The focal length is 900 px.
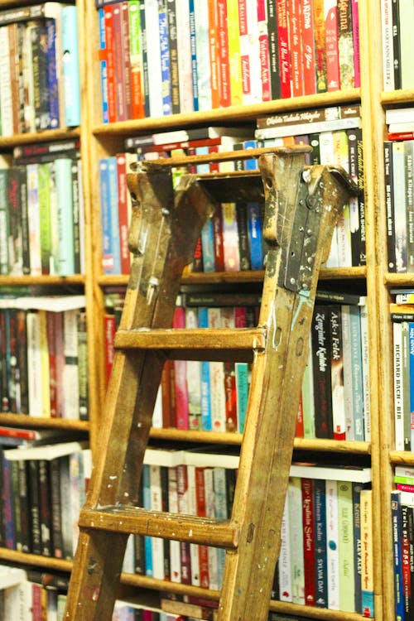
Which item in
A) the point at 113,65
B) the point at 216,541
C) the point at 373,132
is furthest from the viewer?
the point at 113,65

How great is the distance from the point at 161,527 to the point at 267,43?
3.17 feet

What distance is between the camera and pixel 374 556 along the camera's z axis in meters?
1.67

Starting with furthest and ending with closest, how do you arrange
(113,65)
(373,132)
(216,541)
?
1. (113,65)
2. (373,132)
3. (216,541)

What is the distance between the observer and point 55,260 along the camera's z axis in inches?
81.8

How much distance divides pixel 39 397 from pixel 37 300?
0.24 metres

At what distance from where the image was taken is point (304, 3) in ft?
5.67

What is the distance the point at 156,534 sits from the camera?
55.2 inches

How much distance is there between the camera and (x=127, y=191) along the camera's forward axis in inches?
77.7

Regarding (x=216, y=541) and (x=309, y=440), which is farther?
(x=309, y=440)

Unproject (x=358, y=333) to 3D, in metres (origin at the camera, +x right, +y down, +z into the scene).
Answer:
(0.29, 0.04, 1.70)

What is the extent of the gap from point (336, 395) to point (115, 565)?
53 cm

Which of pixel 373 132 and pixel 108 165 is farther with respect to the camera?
pixel 108 165

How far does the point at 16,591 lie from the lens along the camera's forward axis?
2.16 m

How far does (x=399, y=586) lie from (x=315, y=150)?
2.75 ft

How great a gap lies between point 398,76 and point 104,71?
0.69 m

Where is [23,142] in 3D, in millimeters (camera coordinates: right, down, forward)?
(-439, -403, 2145)

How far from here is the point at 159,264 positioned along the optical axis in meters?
1.65

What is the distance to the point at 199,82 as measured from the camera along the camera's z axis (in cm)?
187

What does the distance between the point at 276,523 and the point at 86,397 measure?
722 mm

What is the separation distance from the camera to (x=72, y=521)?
208 centimetres

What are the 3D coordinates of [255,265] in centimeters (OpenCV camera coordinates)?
(10, -9, 181)

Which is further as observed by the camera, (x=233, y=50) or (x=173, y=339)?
(x=233, y=50)
